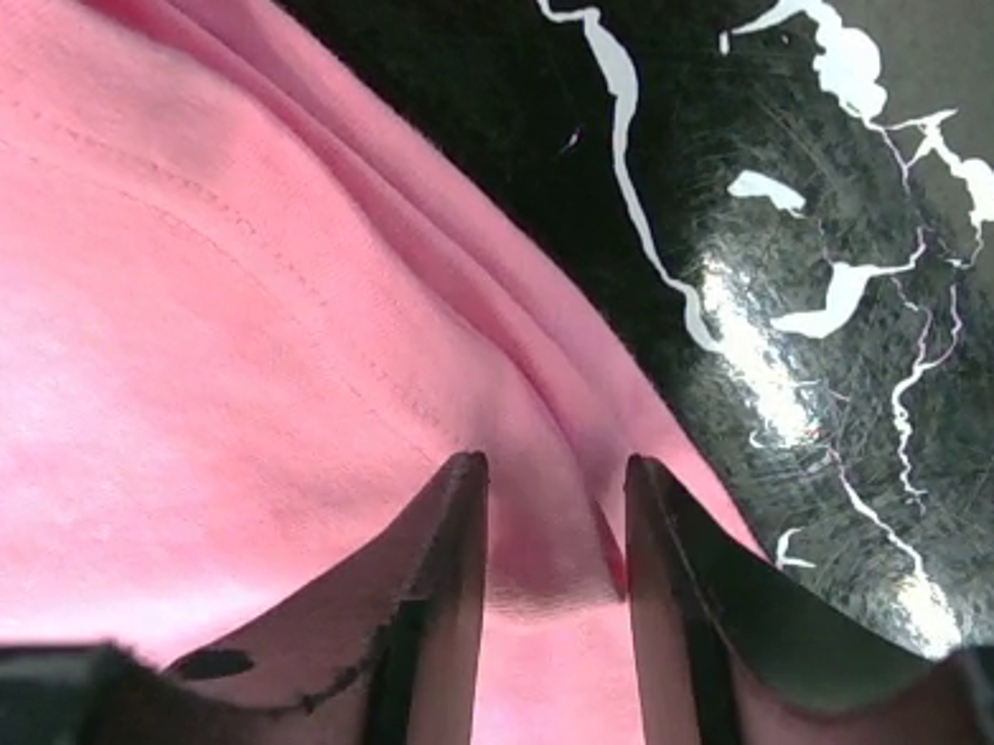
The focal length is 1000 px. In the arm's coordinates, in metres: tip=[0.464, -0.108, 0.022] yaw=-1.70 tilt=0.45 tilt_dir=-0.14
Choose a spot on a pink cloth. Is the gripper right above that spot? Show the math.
Pink cloth: pixel (123, 308)
Going straight down, the gripper lands at: (552, 473)
Error right in the picture ≈ -0.060 m
Error up in the picture ≈ 0.028 m
Picture right, in the arm's axes = (cos(yaw), sin(yaw)) = (cos(-1.70), sin(-1.70)) = (-0.129, -0.992)
Picture up, in the arm's axes = (-sin(yaw), cos(yaw)) = (0.992, -0.129)
Move = error right × picture right + error up × picture up = -0.060 × (-0.129, -0.992) + 0.028 × (0.992, -0.129) = (0.036, 0.056) m
Goal = tip + move = (0.464, -0.108) + (0.036, 0.056) = (0.500, -0.052) m
Distance to move = √(0.036² + 0.056²) = 0.067 m
Lined up (within 0.02 m)? 0.067 ≥ 0.02, so no
